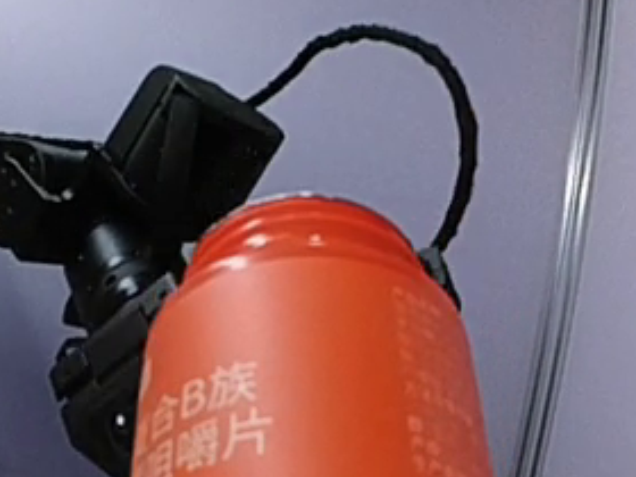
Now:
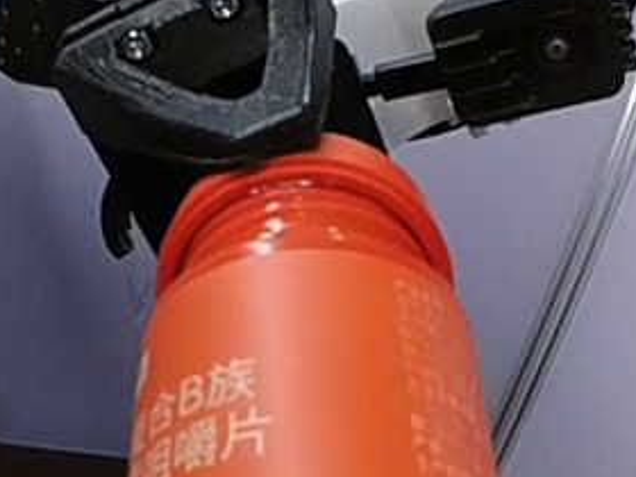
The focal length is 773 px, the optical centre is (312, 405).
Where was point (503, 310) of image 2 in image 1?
[486, 426]
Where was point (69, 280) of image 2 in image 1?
[75, 460]
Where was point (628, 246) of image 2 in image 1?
[590, 340]
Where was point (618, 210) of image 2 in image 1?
[575, 309]
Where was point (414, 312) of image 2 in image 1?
moved
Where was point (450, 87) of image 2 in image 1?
moved
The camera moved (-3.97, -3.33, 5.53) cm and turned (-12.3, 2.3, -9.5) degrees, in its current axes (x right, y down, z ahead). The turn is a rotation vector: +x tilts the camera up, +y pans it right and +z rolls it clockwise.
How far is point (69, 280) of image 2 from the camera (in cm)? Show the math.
Same point in image 1: (75, 460)
Lens distortion: too large to triangulate
Estimated depth ≈ 72.0 cm
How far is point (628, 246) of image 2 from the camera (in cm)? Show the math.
Same point in image 1: (590, 340)
Lens distortion: too large to triangulate
Estimated depth ≈ 87.8 cm
